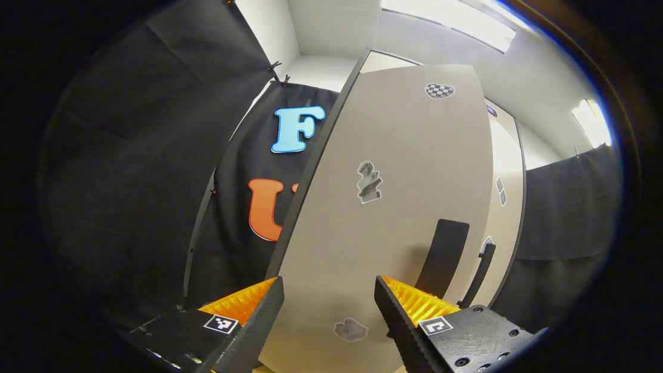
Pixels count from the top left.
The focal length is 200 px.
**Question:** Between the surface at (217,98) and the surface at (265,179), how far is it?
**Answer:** Approximately 49.1 centimeters

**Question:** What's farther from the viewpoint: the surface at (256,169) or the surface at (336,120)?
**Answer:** The surface at (256,169)

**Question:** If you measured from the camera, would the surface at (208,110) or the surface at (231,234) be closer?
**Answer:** The surface at (208,110)

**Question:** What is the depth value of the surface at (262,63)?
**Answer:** Approximately 83.5 centimeters

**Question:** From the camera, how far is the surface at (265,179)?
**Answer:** Approximately 84.1 centimeters

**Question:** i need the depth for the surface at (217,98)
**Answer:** Approximately 65.2 centimeters

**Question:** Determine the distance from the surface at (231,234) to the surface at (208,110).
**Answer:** Approximately 63.0 centimeters

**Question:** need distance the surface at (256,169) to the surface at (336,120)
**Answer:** Approximately 62.8 centimeters

